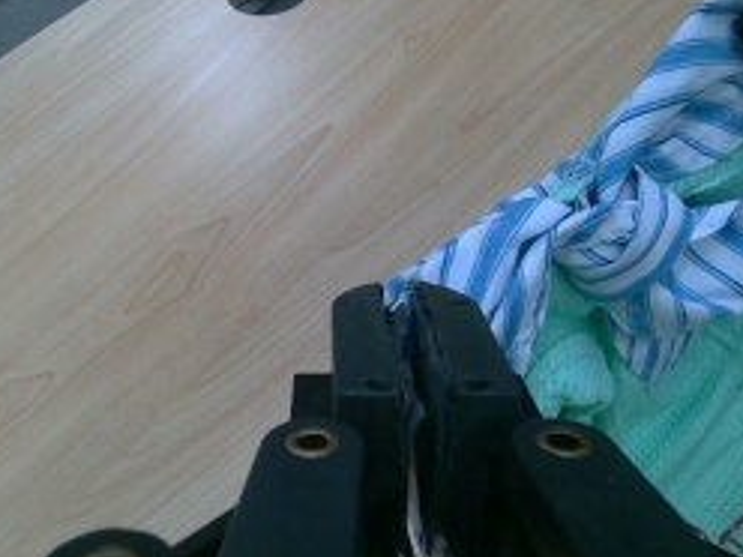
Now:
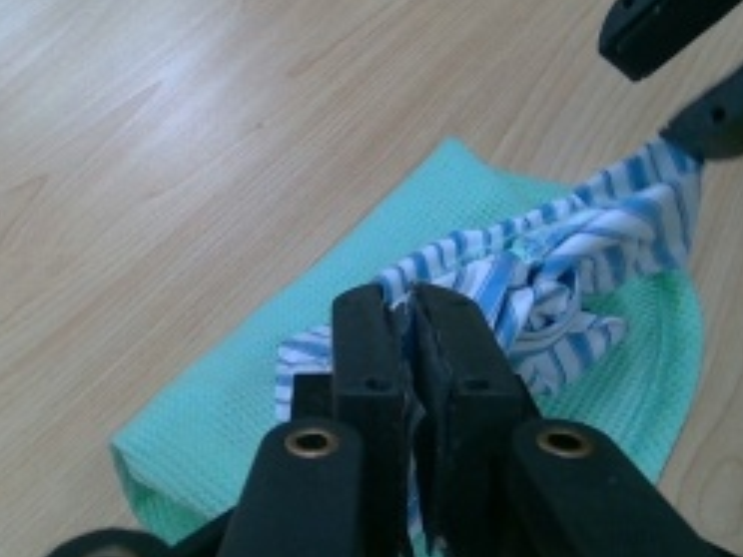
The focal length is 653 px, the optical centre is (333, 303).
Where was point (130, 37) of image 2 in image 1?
[294, 71]
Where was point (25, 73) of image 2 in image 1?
[193, 102]
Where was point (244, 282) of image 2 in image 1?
hidden
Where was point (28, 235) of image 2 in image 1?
[218, 281]
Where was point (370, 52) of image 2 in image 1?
[539, 111]
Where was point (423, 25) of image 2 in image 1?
[591, 85]
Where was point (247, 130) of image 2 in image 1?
[423, 187]
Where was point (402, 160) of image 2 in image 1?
hidden
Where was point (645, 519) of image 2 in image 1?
on the gripper
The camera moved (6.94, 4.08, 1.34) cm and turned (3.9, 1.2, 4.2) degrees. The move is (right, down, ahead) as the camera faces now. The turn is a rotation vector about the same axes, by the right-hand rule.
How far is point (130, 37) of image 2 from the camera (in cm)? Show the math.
Same point in image 1: (294, 71)
Lens distortion: small
With the camera's turn undone = (294, 71) rotated by (-3.9, -1.2, -4.2) degrees = (266, 123)
Disparity in x = 266 − 130 = 136 px
Pixels from centre = 266 − 333 = -67 px
Depth = (focal length × move right − pixels from centre × move ahead) / disparity = (653 × 6.94 − (-67) × 1.34) / 136 = (4531.82 − (-89.78)) / 136 = 4621.6 / 136 = 34.0 cm
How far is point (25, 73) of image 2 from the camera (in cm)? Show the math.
Same point in image 1: (193, 102)
Lens distortion: small
With the camera's turn undone = (193, 102) rotated by (-3.9, -1.2, -4.2) degrees = (169, 160)
Disparity in x = 169 − 25 = 144 px
Pixels from centre = 169 − 333 = -164 px
Depth = (focal length × move right − pixels from centre × move ahead) / disparity = (653 × 6.94 − (-164) × 1.34) / 144 = (4531.82 − (-219.76)) / 144 = 4751.58 / 144 = 33.0 cm
